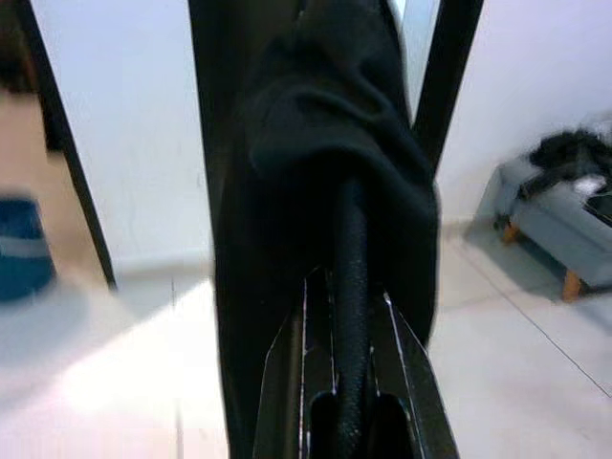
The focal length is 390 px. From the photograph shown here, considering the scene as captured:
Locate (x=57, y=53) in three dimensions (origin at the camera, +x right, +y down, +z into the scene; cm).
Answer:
(-53.7, -37.8, 83.6)

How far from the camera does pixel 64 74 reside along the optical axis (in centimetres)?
85.7

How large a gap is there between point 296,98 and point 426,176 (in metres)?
0.043

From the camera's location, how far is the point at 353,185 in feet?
0.302

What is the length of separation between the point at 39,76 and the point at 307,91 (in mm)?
992

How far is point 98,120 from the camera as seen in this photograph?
917 millimetres

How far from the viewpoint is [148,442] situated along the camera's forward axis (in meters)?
0.811

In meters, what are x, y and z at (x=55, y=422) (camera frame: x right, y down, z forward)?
(-0.534, 0.419, 0.822)

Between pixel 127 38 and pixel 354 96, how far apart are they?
0.921 m

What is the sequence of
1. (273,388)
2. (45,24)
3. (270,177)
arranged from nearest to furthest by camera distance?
1. (273,388)
2. (270,177)
3. (45,24)

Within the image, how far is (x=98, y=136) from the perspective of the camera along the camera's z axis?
0.934 m

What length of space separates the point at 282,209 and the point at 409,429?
0.198ft

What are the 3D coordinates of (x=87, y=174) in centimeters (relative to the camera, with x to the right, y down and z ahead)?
(-55.3, -13.3, 97.6)

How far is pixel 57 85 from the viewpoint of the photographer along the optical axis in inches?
34.03

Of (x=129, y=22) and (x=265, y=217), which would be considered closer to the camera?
(x=265, y=217)

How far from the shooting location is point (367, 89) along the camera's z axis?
113 mm

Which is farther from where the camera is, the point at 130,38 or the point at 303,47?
the point at 130,38

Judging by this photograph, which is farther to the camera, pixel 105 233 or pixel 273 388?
pixel 105 233

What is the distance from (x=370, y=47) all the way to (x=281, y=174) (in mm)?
55

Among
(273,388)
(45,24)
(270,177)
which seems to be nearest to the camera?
(273,388)

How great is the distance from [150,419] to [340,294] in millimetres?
937

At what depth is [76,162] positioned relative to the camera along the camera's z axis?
95.4 cm

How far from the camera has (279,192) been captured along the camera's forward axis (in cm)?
10.1
